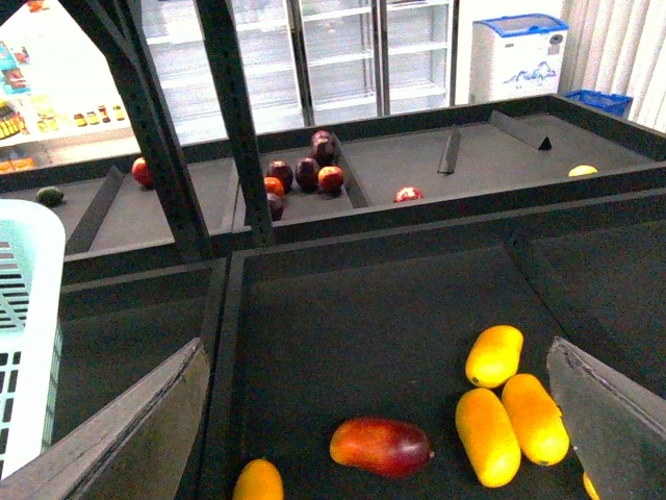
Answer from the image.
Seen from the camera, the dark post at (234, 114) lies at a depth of 28.8 in.
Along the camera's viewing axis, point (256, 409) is 23.6 in out.
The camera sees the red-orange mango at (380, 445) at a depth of 19.4 in.
